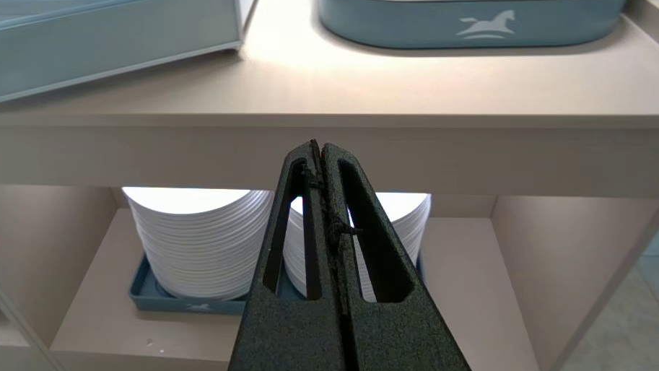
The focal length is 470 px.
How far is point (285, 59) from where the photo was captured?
489 mm

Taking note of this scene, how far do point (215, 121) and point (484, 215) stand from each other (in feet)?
2.365

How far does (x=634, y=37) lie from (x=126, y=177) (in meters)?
0.554

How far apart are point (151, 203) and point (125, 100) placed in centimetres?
27.3

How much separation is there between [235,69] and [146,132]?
111 millimetres

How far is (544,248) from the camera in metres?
0.770

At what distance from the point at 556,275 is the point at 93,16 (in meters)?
0.699

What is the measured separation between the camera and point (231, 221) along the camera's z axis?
0.708m

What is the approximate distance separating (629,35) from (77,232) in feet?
2.917

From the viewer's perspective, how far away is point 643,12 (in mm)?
541

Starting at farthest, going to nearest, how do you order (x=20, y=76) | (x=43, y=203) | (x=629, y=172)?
(x=43, y=203) → (x=629, y=172) → (x=20, y=76)

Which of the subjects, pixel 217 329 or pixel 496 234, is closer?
pixel 217 329

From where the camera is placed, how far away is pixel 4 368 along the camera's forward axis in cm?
81.0

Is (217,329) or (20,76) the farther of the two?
(217,329)

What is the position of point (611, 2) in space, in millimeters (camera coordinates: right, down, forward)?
(280, -184, 499)

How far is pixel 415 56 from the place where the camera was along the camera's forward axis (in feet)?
1.628

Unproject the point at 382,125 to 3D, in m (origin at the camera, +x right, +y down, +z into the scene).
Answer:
(0.045, -0.053, 0.423)

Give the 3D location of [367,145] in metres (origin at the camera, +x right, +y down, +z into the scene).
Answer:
(0.034, -0.037, 0.439)

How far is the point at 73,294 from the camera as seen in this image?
2.738 feet

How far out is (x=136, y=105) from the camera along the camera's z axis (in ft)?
1.397

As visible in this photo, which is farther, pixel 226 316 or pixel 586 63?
pixel 226 316

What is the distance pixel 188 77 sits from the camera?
46.4 centimetres

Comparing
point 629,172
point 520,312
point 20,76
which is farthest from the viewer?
point 520,312
